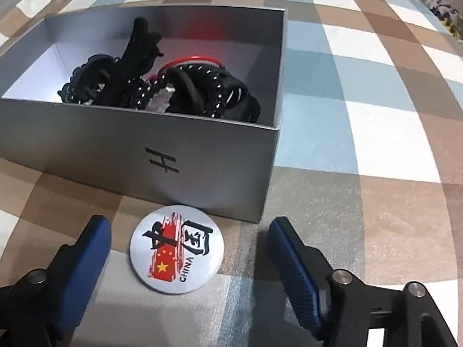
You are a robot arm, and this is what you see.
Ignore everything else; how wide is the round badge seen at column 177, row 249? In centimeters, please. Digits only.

4

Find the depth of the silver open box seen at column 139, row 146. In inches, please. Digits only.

4

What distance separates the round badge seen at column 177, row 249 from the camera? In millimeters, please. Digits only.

117

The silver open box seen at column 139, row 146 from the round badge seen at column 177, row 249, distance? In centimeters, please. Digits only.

5

